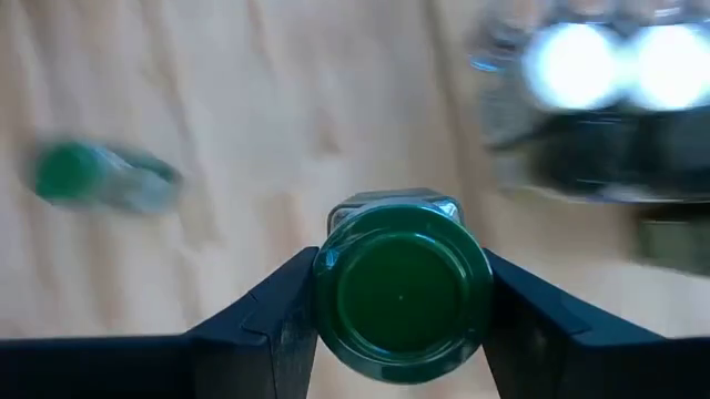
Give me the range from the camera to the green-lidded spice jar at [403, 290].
Roughly 79 mm

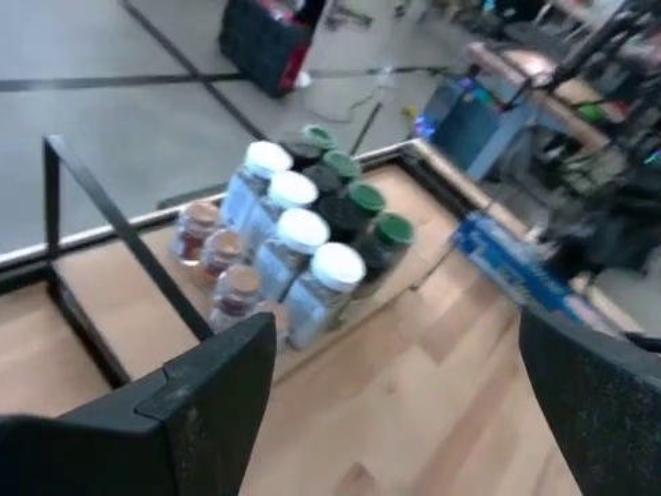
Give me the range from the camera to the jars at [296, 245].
Roughly 397 mm

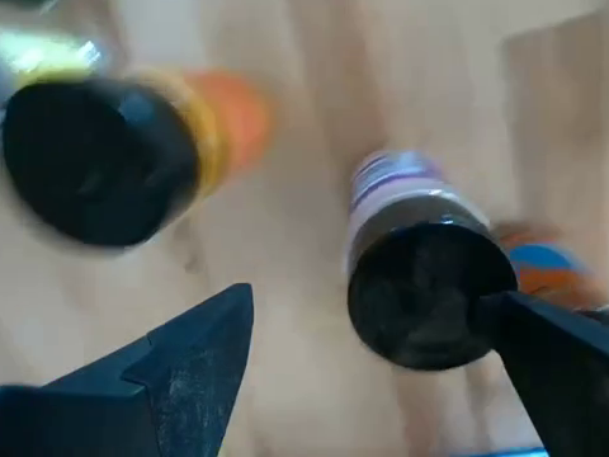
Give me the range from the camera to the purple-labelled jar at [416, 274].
Roughly 105 mm

